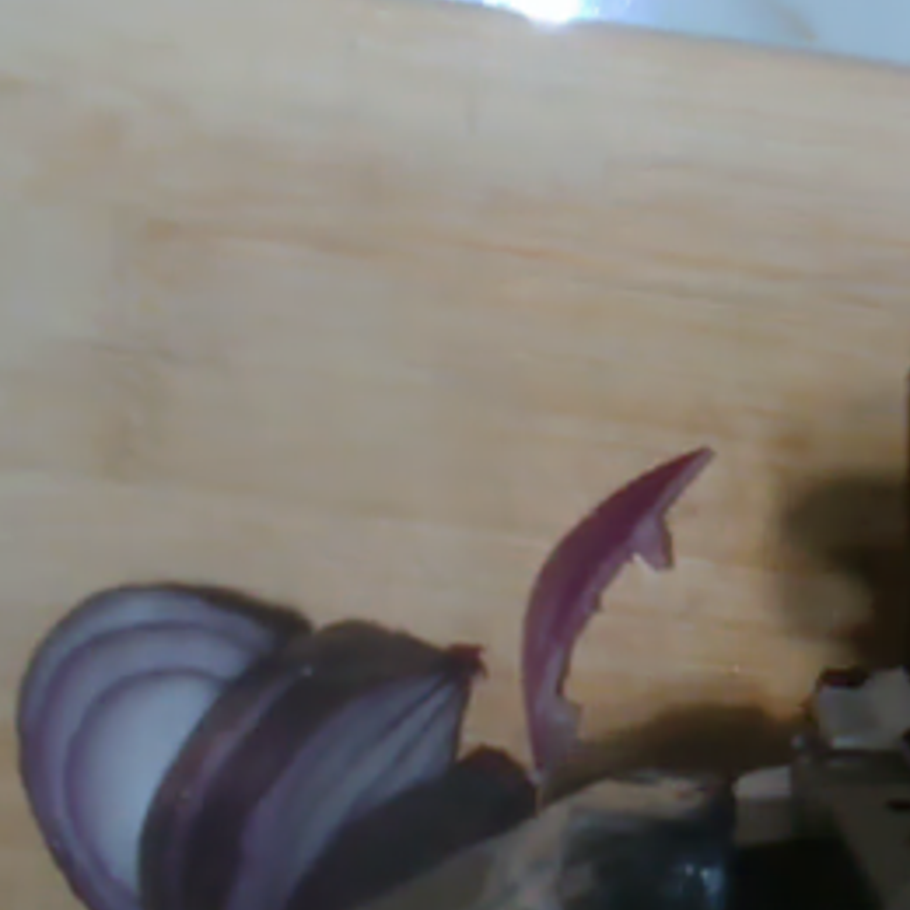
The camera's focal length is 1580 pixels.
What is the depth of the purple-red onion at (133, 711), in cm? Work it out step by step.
Physical span ≈ 4.4 cm
Edges: (56, 859), (198, 589)
Span in the image = √((198 − 56)² + (859 − 589)²) = 305 px
Distance = focal length × physical span ÷ span in the image = 1580 × 4.4 ÷ 305 = 22.8 cm
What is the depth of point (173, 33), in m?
0.24
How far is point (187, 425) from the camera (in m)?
0.24
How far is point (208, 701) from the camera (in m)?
0.23
